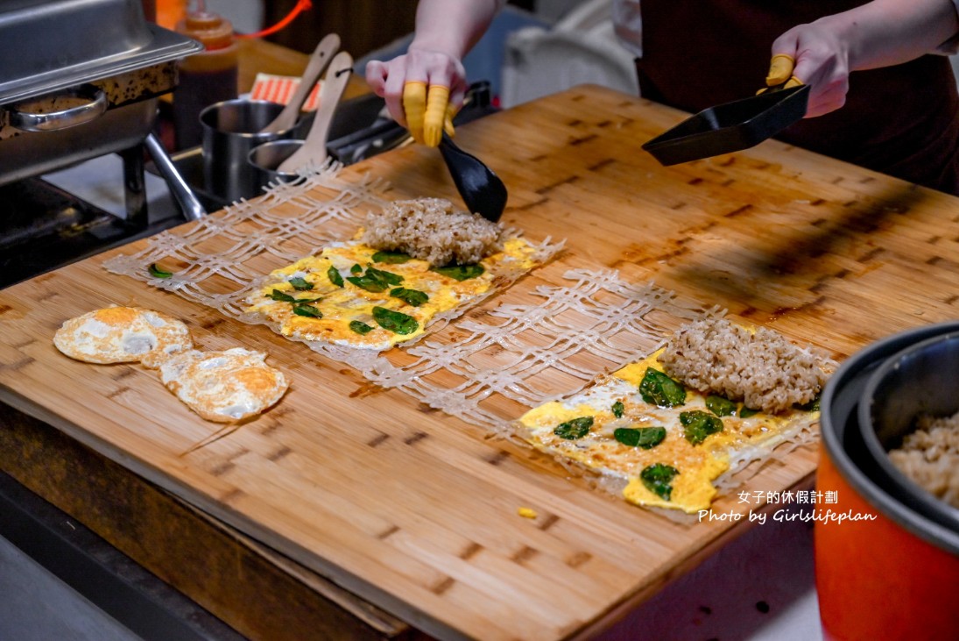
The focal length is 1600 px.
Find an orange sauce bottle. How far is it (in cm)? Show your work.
Location: (203, 74)
Endpoints: (186, 148), (218, 14)
Apparent span = √((218 − 186)² + (148 − 14)²) = 138 px
Real span ≈ 15.2 cm
Distance = focal length × real span ÷ apparent span = 1600 × 15.2 ÷ 138 = 176.2 cm
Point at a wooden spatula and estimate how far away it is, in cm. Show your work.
Location: (322, 115)
Endpoints: (293, 173), (349, 53)
Apparent span = √((349 − 293)² + (173 − 53)²) = 132 px
Real span ≈ 13.1 cm
Distance = focal length × real span ÷ apparent span = 1600 × 13.1 ÷ 132 = 158.8 cm
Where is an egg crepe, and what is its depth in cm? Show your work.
Location: (658, 437)
Endpoints: (520, 428), (807, 428)
Apparent span = 807 − 520 = 287 px
Real span ≈ 22.0 cm
Distance = focal length × real span ÷ apparent span = 1600 × 22.0 ÷ 287 = 122.6 cm
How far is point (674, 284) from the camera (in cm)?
142.3
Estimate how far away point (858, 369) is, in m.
1.07
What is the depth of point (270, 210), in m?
1.51
